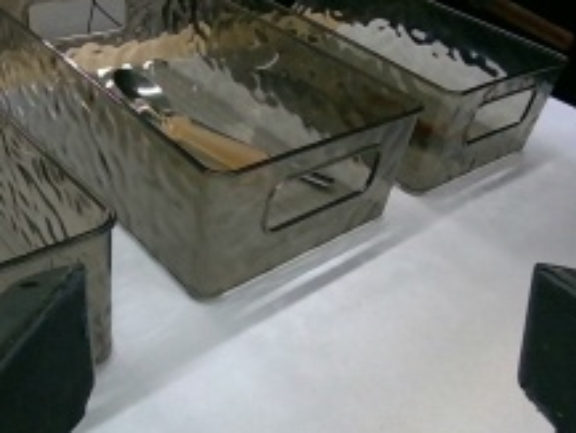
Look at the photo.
**Tell me the distance from the viewpoint to the surface at (126, 266). Answer in inches. Use a full sentence.**
The range from the camera to the surface at (126, 266) is 11.7 inches.

**What is the true 3D distance from the worktop located at (391, 375) to the surface at (269, 431) (inches)? Use a full sentence.**
The worktop located at (391, 375) and the surface at (269, 431) sit about 2.7 inches from each other.

**Which of the surface at (269, 431) and the worktop located at (391, 375) is at the front, depth-wise? Use a full sentence.**
Comparing the surface at (269, 431) with the worktop located at (391, 375), the nearer to the camera is the surface at (269, 431).

